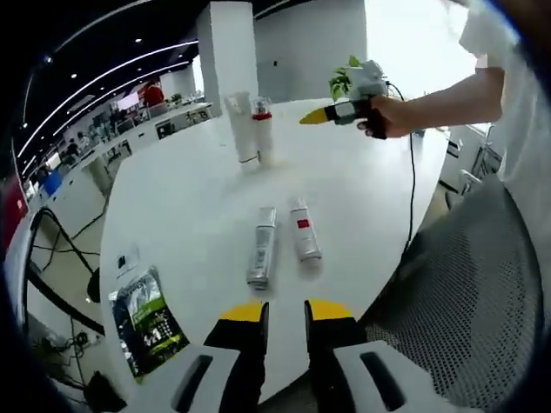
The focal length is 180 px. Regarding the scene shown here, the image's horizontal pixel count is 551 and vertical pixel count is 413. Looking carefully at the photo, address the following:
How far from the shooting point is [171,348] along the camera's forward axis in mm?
139

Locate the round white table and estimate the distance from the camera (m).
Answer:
(184, 202), 0.354 m

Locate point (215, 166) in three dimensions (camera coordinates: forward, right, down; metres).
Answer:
(0.465, -0.160, -0.107)

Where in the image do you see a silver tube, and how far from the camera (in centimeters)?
(262,248), 22.0 centimeters

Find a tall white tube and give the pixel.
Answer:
[240,126]

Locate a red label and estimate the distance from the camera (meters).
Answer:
(303, 223), 0.247 meters

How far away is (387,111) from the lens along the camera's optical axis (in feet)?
0.834

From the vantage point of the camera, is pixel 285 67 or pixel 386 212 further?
pixel 285 67

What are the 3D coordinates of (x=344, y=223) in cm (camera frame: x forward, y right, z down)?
(27.7, 10.9, 2.6)

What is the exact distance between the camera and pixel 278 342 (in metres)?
0.153

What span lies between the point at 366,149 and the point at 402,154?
0.136 meters

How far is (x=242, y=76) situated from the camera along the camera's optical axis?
2250 millimetres

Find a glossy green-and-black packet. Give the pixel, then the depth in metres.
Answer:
(151, 320), 0.163 metres

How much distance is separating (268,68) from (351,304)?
148.06 inches

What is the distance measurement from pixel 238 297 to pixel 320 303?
13.6cm

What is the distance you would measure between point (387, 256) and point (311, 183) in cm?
20.8

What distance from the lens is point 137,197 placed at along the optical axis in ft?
1.302

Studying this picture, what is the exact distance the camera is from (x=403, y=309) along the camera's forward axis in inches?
6.14

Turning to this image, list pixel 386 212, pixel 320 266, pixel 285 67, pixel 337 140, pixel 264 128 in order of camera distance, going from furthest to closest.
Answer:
pixel 285 67 → pixel 337 140 → pixel 264 128 → pixel 386 212 → pixel 320 266

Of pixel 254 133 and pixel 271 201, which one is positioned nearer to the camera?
pixel 271 201

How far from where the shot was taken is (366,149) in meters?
0.493

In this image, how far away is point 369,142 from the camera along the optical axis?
21.44 inches
